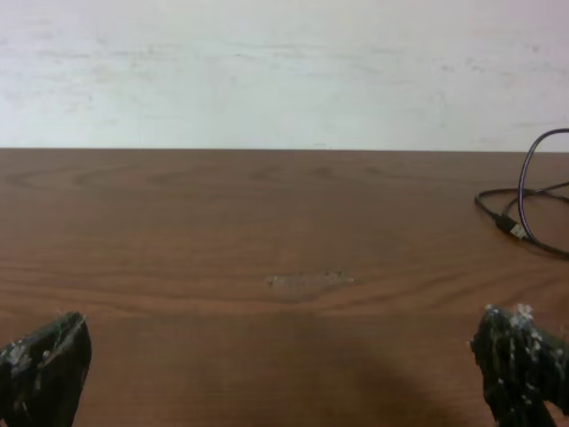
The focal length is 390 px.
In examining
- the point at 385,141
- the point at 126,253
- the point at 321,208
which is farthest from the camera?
the point at 385,141

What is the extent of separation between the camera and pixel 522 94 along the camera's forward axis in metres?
0.595

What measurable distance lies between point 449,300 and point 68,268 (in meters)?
0.355

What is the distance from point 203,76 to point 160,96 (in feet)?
0.234

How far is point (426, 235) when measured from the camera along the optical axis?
42.8 cm

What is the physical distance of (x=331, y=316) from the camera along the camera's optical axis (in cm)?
32.4

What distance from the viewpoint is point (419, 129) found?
0.615m

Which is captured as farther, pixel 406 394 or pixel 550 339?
pixel 406 394

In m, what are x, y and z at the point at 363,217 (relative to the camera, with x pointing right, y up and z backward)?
(0.092, -0.005, -0.455)

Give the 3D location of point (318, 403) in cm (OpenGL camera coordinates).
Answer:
(2.2, -12.7, -25.7)

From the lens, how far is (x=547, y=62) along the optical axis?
1.874ft

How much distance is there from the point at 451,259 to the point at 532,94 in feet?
1.216

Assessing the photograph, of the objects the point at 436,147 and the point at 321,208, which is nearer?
the point at 321,208

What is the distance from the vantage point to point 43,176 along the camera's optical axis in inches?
20.22

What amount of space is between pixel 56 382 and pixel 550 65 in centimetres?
71.0

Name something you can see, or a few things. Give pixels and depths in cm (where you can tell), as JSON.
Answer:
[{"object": "black cable", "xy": [549, 201]}, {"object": "pale scuff", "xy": [308, 281], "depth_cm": 35.9}]

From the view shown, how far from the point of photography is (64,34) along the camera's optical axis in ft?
1.688

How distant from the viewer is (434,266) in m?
0.384
